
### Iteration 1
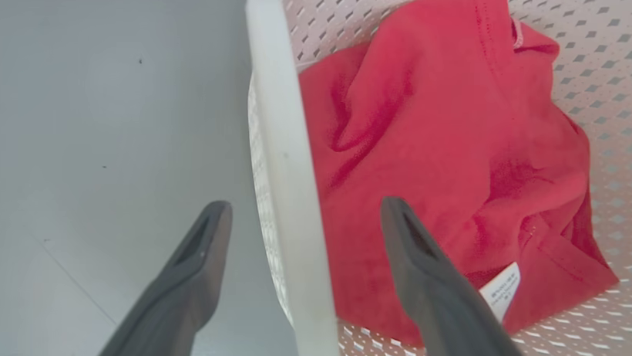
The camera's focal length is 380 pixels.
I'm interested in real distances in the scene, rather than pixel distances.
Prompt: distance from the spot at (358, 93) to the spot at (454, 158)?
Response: Approx. 55 mm

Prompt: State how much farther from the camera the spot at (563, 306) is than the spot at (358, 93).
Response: Approx. 45 mm


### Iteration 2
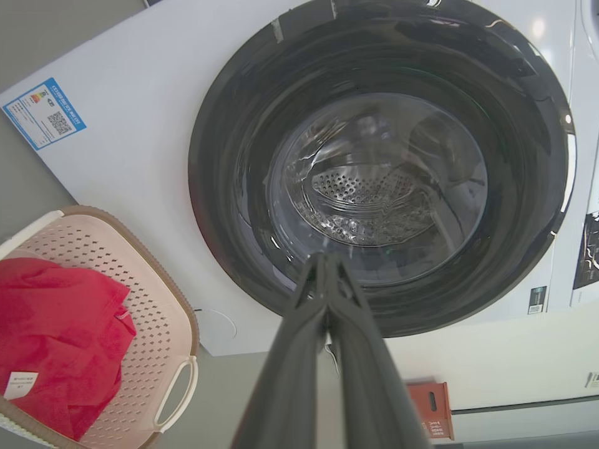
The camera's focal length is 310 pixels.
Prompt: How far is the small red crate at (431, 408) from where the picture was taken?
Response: Approx. 1185 mm

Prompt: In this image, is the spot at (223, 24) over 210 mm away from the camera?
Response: Yes

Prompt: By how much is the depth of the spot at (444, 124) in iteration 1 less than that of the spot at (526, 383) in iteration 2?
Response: 1035 mm

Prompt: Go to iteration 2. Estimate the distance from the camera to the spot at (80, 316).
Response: Approx. 399 mm

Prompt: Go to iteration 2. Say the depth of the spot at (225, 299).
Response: Approx. 546 mm

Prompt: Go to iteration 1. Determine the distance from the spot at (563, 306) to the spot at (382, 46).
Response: Approx. 190 mm

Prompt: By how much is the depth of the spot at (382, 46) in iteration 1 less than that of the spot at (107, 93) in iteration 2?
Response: 196 mm

